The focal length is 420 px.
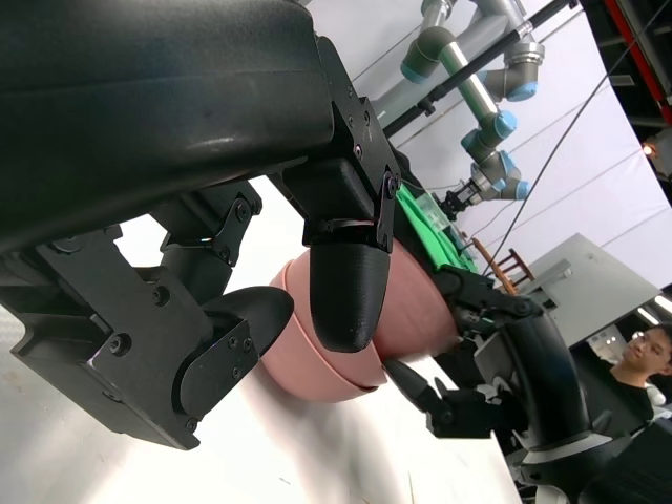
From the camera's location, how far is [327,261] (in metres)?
0.137

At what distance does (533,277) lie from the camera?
1.827m

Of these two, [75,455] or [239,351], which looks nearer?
[239,351]

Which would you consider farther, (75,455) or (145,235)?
(145,235)

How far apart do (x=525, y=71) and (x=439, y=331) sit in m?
2.364

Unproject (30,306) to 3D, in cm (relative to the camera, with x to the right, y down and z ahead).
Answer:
(-5.9, 1.0, 7.9)

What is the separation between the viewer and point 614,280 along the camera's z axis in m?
1.611

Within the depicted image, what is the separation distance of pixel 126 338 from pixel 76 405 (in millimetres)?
138

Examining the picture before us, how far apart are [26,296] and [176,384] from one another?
0.034 meters

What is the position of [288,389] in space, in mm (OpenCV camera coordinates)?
(-39, 99, 299)

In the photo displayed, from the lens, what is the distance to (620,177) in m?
2.491

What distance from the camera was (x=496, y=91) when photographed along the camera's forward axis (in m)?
2.519

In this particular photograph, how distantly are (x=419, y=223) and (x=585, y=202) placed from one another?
1984 millimetres

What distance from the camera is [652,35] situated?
2675mm

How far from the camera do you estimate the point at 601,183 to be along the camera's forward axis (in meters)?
2.504

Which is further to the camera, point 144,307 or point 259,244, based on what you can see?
point 259,244

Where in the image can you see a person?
(641,362)

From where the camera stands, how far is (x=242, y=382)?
28.5 centimetres
